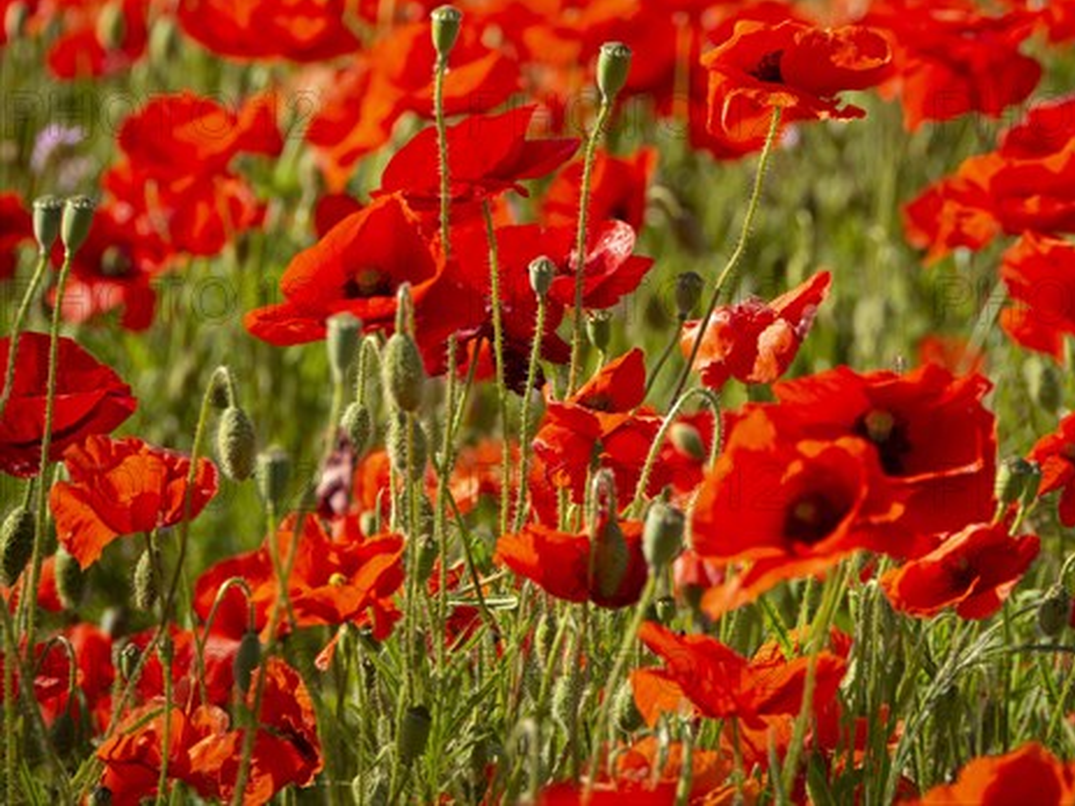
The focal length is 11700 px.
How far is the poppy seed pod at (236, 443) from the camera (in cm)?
374.5
